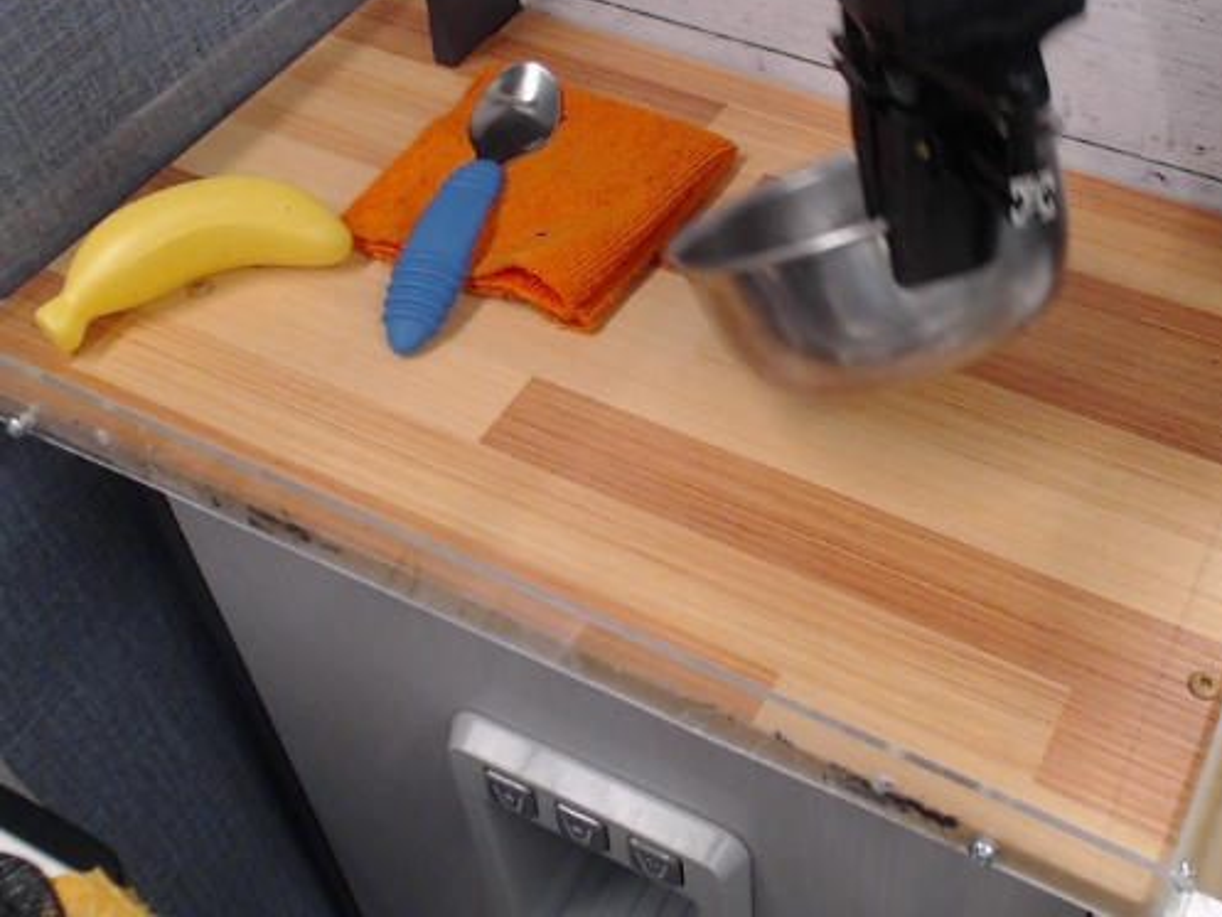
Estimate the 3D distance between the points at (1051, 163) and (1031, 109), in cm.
1.3
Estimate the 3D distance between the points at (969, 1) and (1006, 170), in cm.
4.2
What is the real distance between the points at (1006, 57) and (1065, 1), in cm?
3.2
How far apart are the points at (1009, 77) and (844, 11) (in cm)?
8.8
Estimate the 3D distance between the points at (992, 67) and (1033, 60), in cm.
0.9
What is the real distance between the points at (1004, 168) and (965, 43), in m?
0.03
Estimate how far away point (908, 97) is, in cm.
35.9
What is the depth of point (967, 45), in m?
0.33
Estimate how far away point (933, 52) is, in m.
0.33
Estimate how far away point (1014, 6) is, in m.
0.34
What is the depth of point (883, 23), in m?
0.34
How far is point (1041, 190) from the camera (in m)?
0.32
